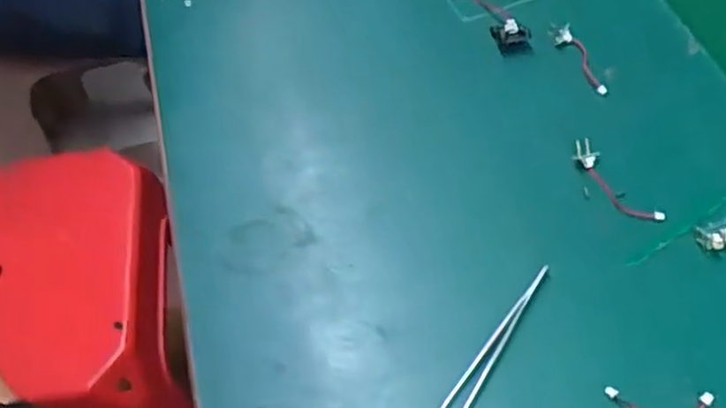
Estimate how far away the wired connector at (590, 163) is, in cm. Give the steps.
Edge pixels: (575, 139), (660, 222)
True span: about 6.4 cm
Apparent span = sqrt((660 - 575)^2 + (222 - 139)^2) = 119 px
Focal length: about 710 px
Distance = focal length * true span / apparent span = 710 * 6.4 / 119 = 38.2 cm
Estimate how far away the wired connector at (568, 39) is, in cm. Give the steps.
Edge pixels: (557, 28), (604, 96)
True span: about 5.1 cm
Apparent span = sqrt((604 - 557)^2 + (96 - 28)^2) = 83 px
Distance = focal length * true span / apparent span = 710 * 5.1 / 83 = 43.6 cm
